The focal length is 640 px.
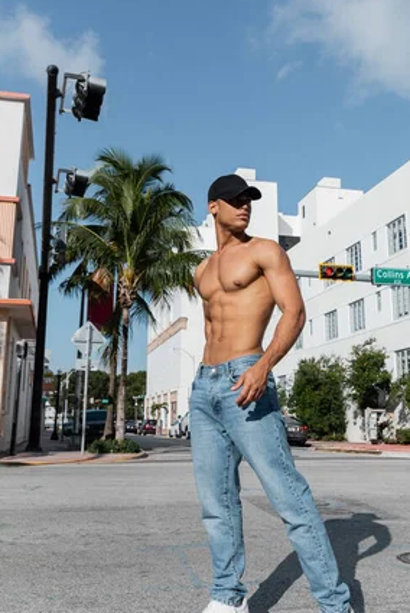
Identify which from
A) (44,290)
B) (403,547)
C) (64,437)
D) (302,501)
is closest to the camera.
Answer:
(302,501)

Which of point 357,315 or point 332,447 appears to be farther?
point 357,315

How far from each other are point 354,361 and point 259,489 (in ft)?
81.1

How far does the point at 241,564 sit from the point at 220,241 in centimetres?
143

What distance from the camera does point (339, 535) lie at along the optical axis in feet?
15.5

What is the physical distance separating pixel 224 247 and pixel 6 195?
52.2 ft

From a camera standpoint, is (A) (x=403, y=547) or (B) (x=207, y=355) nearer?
(B) (x=207, y=355)

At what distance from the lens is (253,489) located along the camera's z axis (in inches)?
306

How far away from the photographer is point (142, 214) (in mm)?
19399

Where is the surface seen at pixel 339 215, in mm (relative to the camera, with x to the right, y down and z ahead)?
(8038, -5420, 38460)

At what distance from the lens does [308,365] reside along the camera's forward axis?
35421 millimetres

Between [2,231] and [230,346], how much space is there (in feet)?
51.8

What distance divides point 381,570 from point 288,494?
155 centimetres

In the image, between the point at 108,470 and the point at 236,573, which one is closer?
the point at 236,573

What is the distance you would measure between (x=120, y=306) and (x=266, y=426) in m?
17.8

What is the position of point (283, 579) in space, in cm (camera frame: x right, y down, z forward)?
(43, 148, 349)

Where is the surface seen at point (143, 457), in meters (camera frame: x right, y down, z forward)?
(-1.57, 3.88, 16.35)

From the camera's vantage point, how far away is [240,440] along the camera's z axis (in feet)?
8.52

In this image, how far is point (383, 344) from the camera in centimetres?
3230

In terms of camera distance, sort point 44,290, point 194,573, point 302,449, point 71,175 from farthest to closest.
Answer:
point 302,449, point 44,290, point 71,175, point 194,573

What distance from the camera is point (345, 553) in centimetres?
416

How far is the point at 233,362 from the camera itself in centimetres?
266

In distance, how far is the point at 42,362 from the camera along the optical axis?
694 inches
